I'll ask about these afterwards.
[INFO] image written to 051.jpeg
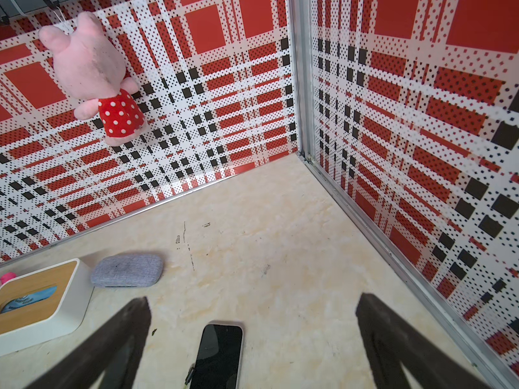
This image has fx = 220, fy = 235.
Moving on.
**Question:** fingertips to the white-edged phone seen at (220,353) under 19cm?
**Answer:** no

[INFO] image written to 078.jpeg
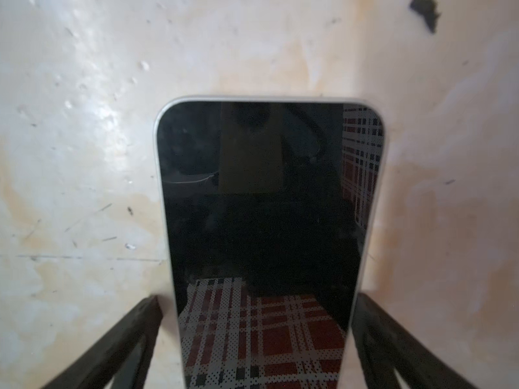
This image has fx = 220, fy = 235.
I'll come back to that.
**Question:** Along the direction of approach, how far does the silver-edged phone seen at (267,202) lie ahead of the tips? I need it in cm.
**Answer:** About 0.8cm along the axis.

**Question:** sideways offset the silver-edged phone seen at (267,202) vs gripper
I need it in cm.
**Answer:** Something like 0.5cm right.

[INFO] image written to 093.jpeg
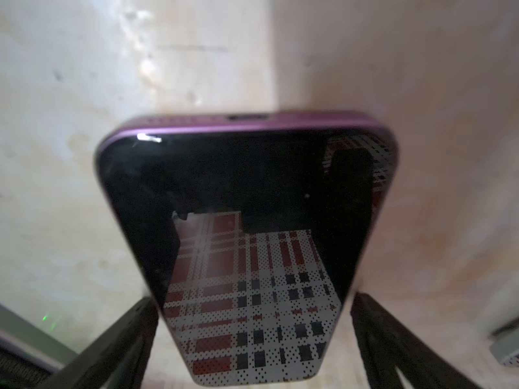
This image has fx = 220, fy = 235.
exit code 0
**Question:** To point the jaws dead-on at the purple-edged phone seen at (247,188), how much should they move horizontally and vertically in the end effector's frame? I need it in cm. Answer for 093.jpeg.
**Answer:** Shift it 0.1cm left and 6.1cm up.

